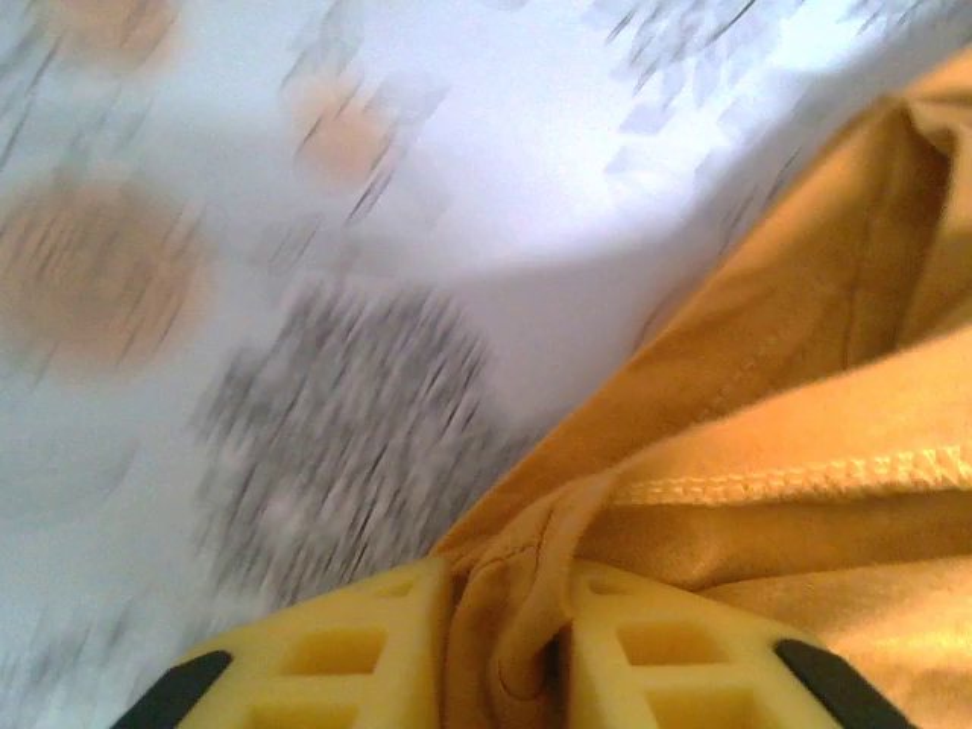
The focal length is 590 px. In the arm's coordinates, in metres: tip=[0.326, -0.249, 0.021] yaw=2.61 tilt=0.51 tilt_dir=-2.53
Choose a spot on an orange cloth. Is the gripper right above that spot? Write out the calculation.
Orange cloth: pixel (770, 463)
Where the gripper would land: (502, 581)
Error right in the picture ≈ 0.036 m
Error up in the picture ≈ 0.020 m
Picture right, in the arm's axes = (cos(yaw), sin(yaw)) = (cos(2.61), sin(2.61)) = (-0.862, 0.507)
Picture up, in the arm's axes = (-sin(yaw), cos(yaw)) = (-0.507, -0.862)
Move = error right × picture right + error up × picture up = 0.036 × (-0.862, 0.507) + 0.020 × (-0.507, -0.862) = (-0.041, 0.001) m
Target = tip + move = (0.326, -0.249) + (-0.041, 0.001) = (0.285, -0.248) m
Distance to move = √((-0.041)² + 0.001²) = 0.041 m
Lined up (within 0.02 m)? 0.041 ≥ 0.02, so no
